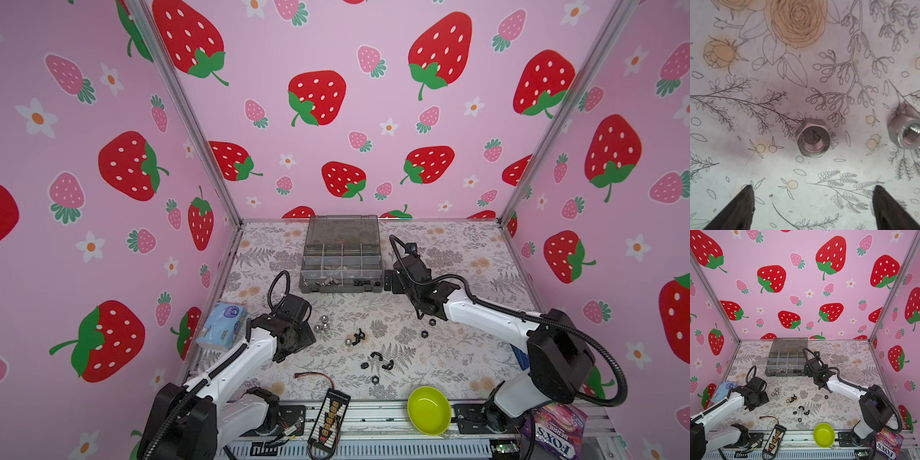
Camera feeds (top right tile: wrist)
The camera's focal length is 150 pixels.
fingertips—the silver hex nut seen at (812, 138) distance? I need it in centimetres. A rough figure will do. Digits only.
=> 3
